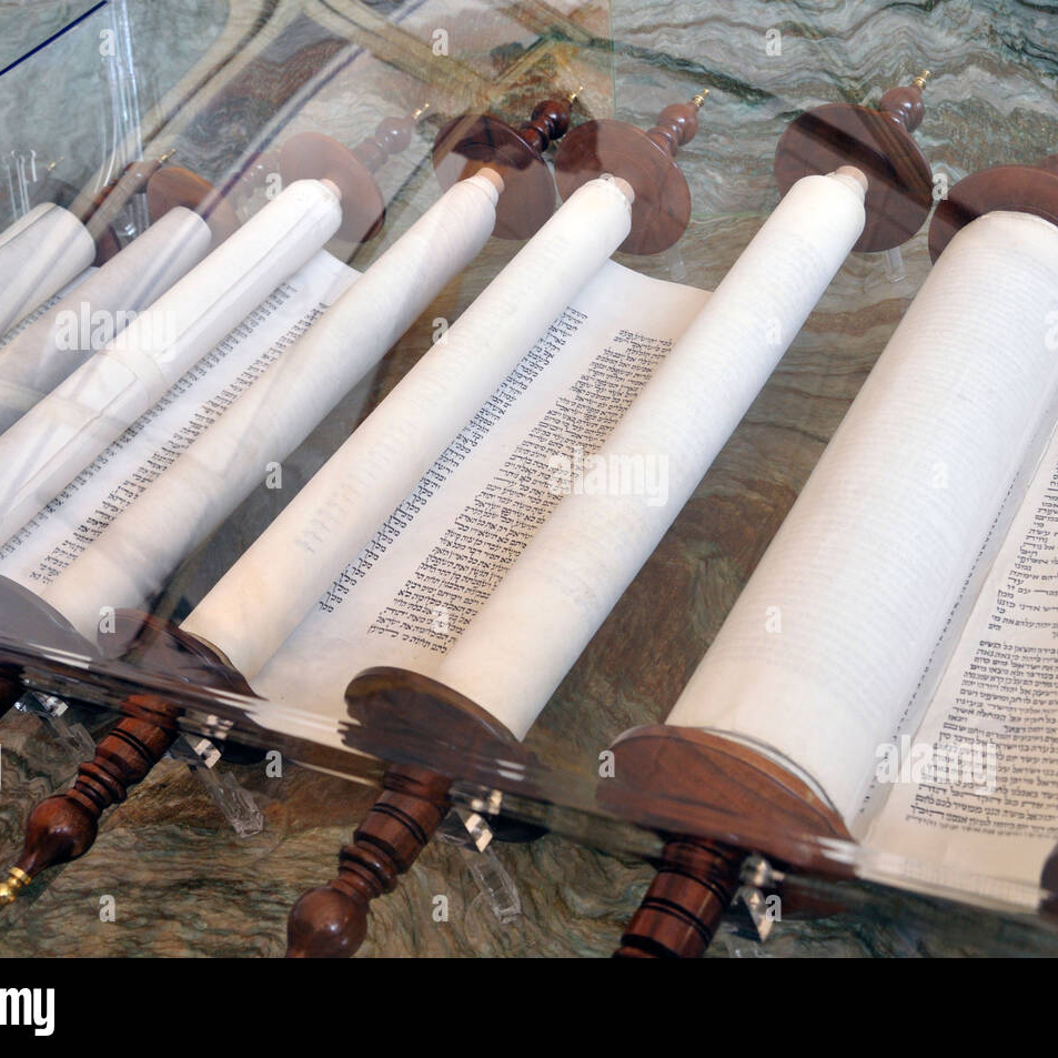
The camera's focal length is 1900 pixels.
(1) Tell me the distance between the rolled parchment at column 897, row 506 and the clear acrylic support at column 483, row 864. I need it in centimeters.
Solution: About 33.1 cm apart.
(2) What distance separates pixel column 295, row 812 from the camera? I need it in centimeters.
Solution: It's roughly 121.7 cm from the lens.
(3) What's the depth to pixel column 346, row 597? I need it in centimeters.
Solution: That's 122.2 cm.
(4) How far into the scene is the rolled parchment at column 897, row 506, counting from the camera? I need it in centimeters.
Solution: Roughly 114.0 cm.
(5) In this picture, how far from the camera is the clear acrylic support at column 483, row 864? I need it in centimeters.
Solution: 115.7 cm.
(6) I want to know how far pixel column 527, row 594 is from the camera. I need it in centimeters.
Solution: Approximately 112.7 cm.
(7) I want to know how far pixel column 214, row 457 is from the camera. I need it in centimeters.
Solution: It's about 126.5 cm away.
(8) Quick check: how far is pixel column 214, row 457 from pixel column 346, row 597? I need it in centimeters.
Solution: Estimated: 13.8 cm.
